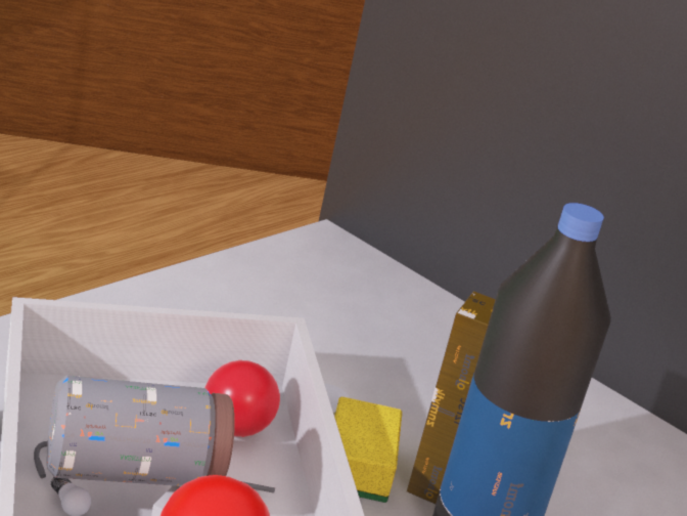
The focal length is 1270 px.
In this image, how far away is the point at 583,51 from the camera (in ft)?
4.144

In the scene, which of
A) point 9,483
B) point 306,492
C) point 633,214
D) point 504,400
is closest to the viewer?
point 9,483

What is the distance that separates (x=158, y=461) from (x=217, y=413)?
0.056m

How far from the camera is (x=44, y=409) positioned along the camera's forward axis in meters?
1.102

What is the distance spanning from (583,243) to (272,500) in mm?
340

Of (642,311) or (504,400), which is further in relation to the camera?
(642,311)

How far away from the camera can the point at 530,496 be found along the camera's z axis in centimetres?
99.6

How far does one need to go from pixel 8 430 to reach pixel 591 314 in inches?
17.29

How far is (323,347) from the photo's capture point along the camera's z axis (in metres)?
1.291

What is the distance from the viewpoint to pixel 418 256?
1.468m

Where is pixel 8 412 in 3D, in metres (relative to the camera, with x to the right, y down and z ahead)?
(-0.253, 0.116, 0.971)

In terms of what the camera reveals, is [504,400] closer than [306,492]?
Yes

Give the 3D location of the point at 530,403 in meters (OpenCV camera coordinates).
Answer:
(0.140, 0.110, 0.954)

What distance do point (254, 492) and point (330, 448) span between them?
154 millimetres

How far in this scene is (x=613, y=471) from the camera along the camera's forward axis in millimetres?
1197

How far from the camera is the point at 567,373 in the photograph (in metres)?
0.942

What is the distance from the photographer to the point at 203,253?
2947 mm
